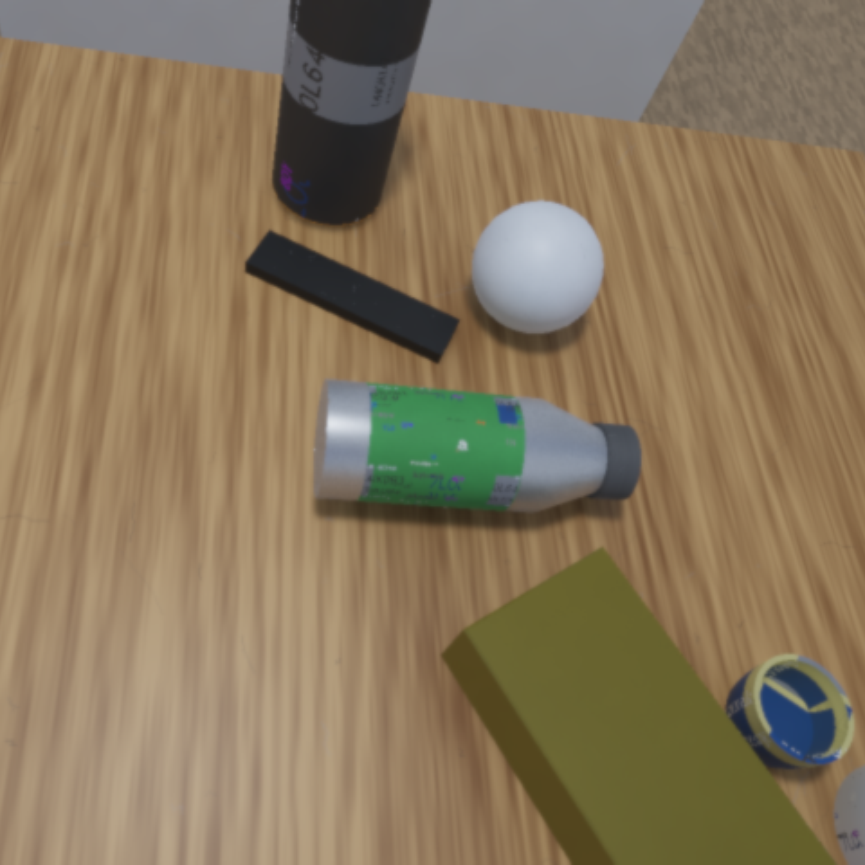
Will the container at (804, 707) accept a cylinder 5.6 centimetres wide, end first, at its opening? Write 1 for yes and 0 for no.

0

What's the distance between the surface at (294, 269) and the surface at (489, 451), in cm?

13.0 centimetres

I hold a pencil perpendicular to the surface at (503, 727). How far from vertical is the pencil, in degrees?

90°

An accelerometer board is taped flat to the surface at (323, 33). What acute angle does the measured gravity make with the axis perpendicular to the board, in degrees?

90°

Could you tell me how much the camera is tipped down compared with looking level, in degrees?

57°

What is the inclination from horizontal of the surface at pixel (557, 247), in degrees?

24°

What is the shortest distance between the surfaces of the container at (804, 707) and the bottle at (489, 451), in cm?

7.5 centimetres

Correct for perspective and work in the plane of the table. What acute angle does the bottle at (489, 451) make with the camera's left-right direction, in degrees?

3°

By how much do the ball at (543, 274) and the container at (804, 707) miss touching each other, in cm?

15.4 centimetres

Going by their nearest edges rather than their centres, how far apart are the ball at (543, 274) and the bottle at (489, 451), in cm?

4.1 centimetres

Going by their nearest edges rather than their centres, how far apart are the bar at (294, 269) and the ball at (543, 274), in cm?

1.2 centimetres

